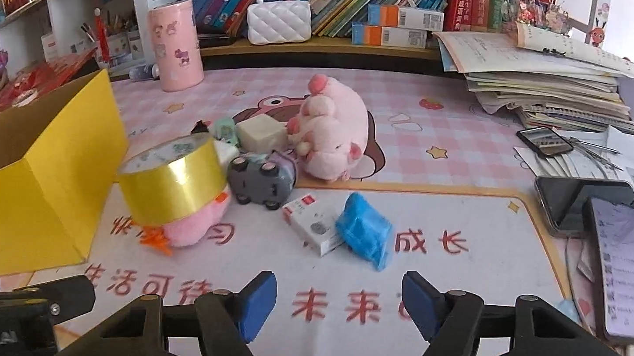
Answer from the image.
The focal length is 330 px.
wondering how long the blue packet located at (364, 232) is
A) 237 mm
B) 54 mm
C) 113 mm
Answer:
B) 54 mm
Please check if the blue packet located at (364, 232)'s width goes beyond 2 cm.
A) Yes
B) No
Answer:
A) Yes
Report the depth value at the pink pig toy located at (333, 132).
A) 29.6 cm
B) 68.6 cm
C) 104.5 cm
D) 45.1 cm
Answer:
A) 29.6 cm
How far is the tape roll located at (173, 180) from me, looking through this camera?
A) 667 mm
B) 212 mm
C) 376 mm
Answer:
B) 212 mm
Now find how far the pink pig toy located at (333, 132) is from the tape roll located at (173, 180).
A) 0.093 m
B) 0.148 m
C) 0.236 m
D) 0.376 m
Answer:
B) 0.148 m
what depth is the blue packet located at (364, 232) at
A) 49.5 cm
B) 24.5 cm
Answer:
B) 24.5 cm
